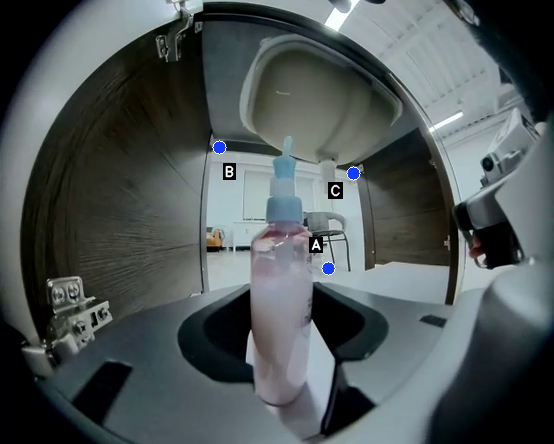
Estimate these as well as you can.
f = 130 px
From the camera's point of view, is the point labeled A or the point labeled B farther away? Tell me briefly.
It would be the point labeled A.

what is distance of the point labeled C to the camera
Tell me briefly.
Its depth is about 652 mm.

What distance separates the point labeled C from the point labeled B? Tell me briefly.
Roughly 682 mm.

